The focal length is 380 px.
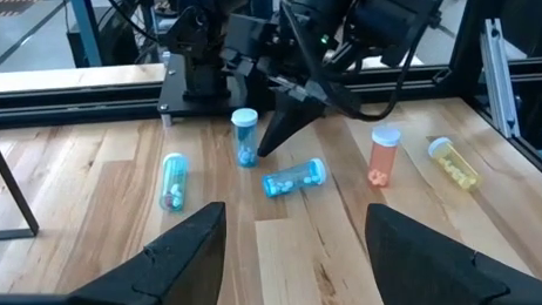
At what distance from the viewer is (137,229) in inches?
13.71

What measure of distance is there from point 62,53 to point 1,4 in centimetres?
181.8

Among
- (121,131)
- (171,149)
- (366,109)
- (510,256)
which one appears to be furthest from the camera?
(366,109)

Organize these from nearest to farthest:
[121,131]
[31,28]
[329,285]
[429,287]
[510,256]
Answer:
[429,287]
[329,285]
[510,256]
[121,131]
[31,28]

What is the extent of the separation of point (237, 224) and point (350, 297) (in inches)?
4.70

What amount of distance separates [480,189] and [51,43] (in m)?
3.42

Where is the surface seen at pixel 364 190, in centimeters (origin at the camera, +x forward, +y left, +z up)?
(38.9, -9.5, -3.9)

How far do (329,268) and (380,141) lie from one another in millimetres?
129

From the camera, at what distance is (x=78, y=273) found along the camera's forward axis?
1.014 feet

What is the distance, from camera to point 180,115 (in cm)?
49.1

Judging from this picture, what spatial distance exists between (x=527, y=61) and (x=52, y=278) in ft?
2.28

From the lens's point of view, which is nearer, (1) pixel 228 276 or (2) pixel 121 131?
(1) pixel 228 276

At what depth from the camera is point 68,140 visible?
1.537 ft

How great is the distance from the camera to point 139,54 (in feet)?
7.44

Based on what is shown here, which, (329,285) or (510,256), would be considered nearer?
(329,285)

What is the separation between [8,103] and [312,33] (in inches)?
17.00

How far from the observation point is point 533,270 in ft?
1.01

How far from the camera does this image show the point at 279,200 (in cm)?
37.9

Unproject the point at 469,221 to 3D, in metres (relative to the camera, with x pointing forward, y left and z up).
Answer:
(0.353, -0.185, -0.064)

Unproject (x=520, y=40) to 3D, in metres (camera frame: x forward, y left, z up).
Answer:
(2.624, -1.725, 0.776)

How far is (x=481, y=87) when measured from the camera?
1.748 feet

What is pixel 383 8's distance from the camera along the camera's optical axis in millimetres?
343

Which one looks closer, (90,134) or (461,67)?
(90,134)
